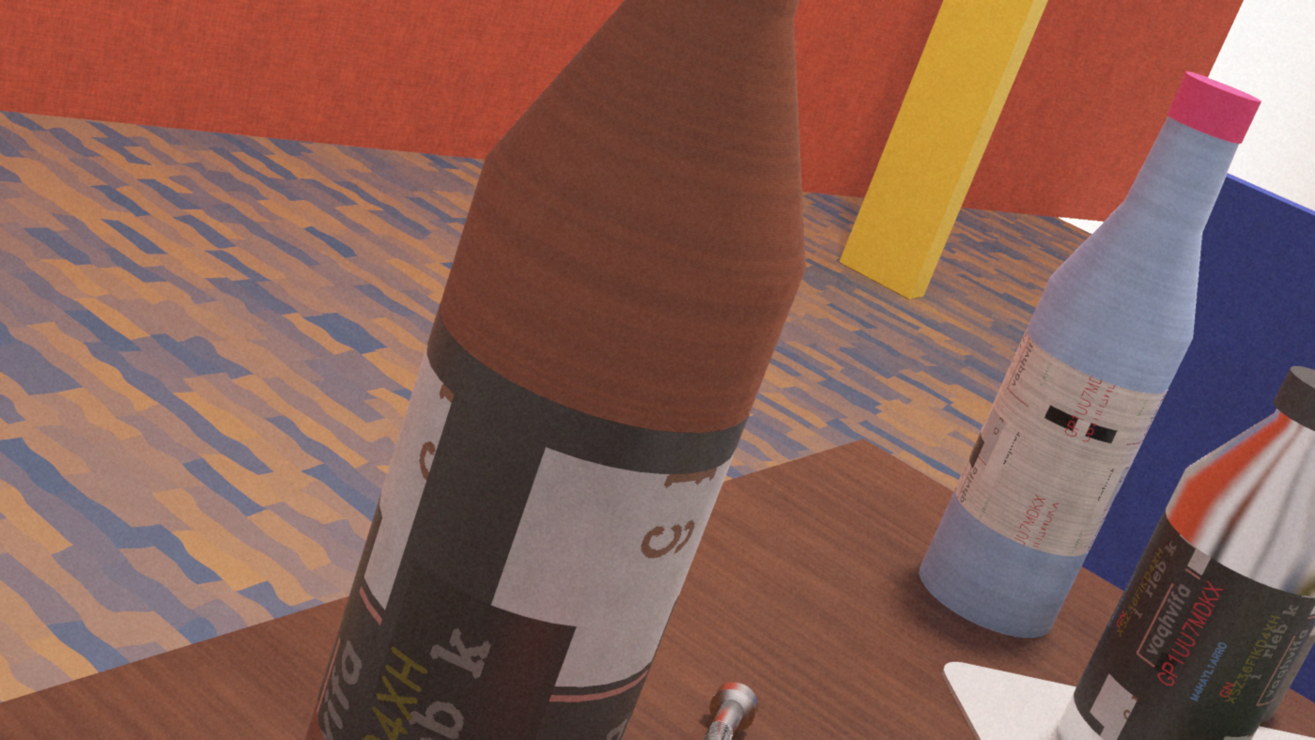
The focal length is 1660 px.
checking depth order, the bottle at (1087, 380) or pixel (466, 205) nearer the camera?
the bottle at (1087, 380)
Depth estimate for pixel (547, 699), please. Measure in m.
0.38 metres
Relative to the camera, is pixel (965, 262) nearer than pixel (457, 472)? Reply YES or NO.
NO
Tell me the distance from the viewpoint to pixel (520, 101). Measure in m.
3.65 metres
